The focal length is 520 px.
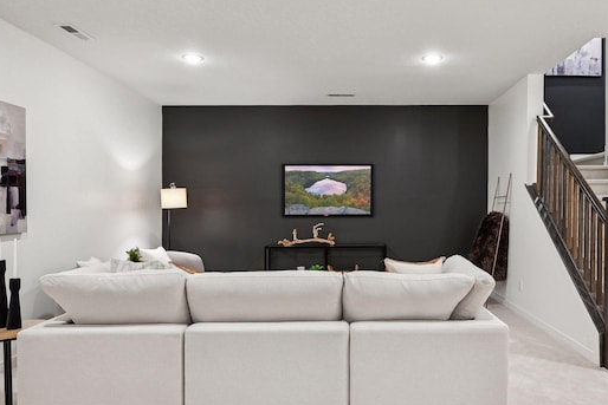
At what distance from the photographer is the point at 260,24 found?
3966 mm

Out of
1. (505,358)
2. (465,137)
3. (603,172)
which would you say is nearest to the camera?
(505,358)

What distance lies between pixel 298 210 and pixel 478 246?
242cm

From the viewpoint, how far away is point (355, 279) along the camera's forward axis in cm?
268

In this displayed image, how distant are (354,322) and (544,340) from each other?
8.54 feet

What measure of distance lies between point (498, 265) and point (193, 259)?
3.54m

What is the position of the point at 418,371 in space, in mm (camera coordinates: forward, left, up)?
(2606, -574, -851)

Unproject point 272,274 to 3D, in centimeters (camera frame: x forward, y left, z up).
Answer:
(273, 16, -38)

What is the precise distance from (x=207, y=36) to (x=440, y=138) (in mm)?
3970

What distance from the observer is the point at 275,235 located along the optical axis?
23.7ft

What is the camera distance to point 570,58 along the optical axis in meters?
6.84

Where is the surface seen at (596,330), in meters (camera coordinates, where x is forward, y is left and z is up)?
(3.78, -2.17, -0.95)

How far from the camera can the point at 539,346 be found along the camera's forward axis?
4.30 metres

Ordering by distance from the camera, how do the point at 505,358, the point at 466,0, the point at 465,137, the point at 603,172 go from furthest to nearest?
the point at 465,137 → the point at 603,172 → the point at 466,0 → the point at 505,358

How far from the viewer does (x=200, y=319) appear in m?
2.75

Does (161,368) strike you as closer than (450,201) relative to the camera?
Yes

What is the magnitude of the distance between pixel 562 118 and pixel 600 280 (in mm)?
3631

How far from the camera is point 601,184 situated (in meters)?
5.40

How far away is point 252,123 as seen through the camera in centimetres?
728

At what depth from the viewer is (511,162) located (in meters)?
6.04

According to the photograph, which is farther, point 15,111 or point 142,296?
point 15,111

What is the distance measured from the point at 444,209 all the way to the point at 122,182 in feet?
13.6

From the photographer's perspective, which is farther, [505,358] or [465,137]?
[465,137]
